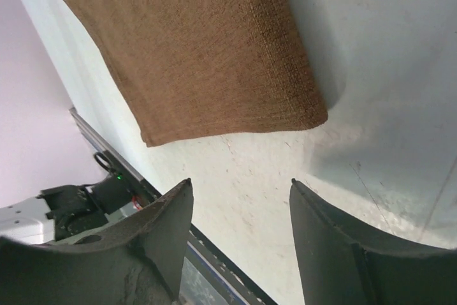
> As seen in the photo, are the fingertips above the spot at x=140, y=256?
Yes.
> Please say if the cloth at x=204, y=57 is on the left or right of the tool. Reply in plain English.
Relative to the end effector, the cloth at x=204, y=57 falls on the left.
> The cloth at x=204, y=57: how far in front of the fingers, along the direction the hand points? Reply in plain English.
The gripper's remaining advance to be level with the cloth at x=204, y=57 is 6.4 cm.
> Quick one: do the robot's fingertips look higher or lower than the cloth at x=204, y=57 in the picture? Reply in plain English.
In the picture, the robot's fingertips appear lower than the cloth at x=204, y=57.
